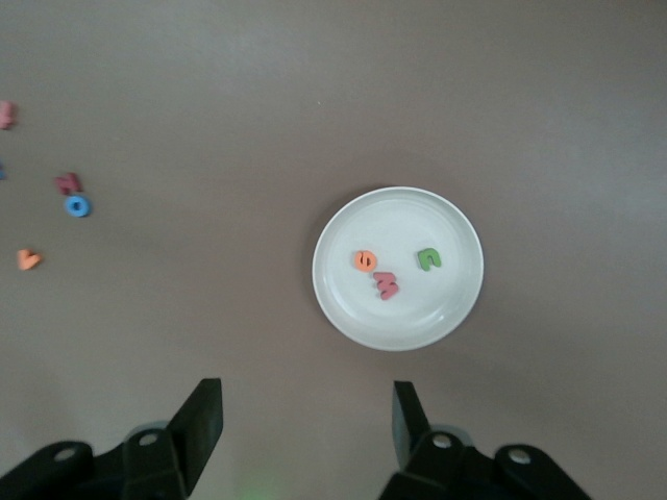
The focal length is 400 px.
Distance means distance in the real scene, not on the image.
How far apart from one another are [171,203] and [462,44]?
1.238 ft

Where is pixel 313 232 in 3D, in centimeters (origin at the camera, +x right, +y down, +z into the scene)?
(-2.8, -2.3, 48.8)

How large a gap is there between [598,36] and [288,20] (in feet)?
1.087

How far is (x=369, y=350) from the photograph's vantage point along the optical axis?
1.713ft

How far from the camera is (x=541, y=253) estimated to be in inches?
18.98

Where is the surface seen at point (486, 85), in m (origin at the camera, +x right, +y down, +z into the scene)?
(0.165, -0.182, 0.440)

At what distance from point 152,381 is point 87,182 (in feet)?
0.898

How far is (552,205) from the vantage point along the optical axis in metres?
0.468

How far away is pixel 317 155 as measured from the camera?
46.5cm

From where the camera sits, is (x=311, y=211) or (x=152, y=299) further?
(x=152, y=299)

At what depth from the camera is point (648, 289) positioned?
48.7 centimetres

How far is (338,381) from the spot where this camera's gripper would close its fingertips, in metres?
0.388

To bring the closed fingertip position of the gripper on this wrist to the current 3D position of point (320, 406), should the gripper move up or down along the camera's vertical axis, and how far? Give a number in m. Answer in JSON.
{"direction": "down", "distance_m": 0.150}

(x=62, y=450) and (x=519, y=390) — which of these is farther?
(x=519, y=390)

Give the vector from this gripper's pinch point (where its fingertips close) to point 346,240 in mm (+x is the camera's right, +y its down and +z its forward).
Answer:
(23, -74, 318)

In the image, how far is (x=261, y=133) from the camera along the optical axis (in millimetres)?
462

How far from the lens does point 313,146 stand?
0.463m

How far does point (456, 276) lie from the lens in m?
0.486

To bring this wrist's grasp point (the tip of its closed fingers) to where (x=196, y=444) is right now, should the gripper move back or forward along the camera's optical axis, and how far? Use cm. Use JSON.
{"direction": "back", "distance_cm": 3.7}

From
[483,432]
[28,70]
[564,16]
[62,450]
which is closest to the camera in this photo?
[62,450]

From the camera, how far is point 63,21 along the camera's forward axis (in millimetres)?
441

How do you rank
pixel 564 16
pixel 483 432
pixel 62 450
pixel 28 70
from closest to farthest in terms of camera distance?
pixel 62 450, pixel 564 16, pixel 28 70, pixel 483 432

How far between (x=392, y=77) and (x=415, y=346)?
31.4 cm

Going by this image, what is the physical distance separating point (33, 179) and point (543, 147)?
1.979 feet

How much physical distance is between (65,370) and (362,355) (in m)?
0.408

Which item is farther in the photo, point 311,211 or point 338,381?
point 338,381

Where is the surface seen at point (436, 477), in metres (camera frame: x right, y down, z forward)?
(0.024, 0.054, 0.095)
